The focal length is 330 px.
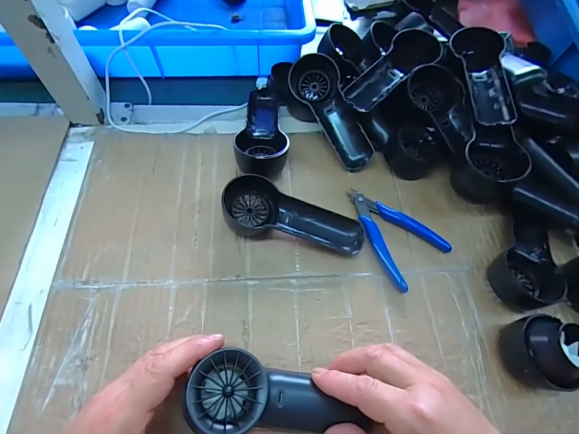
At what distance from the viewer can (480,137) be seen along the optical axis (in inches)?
14.61

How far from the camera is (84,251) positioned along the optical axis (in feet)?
1.101

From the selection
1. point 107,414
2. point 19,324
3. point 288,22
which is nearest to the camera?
point 107,414

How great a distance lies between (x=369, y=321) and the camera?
1.055ft

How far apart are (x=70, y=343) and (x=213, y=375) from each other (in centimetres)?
15.5

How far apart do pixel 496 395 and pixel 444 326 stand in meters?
0.069

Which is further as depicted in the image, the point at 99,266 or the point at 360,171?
the point at 360,171

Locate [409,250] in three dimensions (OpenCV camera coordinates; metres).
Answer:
(0.131, 0.037, 0.362)

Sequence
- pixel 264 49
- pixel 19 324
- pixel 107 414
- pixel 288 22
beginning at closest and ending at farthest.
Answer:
pixel 107 414 < pixel 19 324 < pixel 264 49 < pixel 288 22

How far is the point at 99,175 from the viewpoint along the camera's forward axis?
0.380 metres

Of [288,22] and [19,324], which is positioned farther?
[288,22]

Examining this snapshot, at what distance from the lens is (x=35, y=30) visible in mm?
315

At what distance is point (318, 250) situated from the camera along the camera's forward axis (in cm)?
35.4

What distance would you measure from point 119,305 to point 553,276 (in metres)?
0.424

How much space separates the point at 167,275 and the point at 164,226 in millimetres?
55

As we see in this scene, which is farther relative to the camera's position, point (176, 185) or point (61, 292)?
point (176, 185)

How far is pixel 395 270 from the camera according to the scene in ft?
1.109

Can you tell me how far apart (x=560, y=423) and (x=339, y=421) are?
0.205m

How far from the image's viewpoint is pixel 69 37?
0.347 metres

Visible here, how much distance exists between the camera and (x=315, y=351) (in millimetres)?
306

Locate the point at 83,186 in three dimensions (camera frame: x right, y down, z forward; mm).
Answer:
(-232, -35, 373)

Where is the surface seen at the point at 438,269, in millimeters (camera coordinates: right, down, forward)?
(159, 56, 352)

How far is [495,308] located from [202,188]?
1.110ft
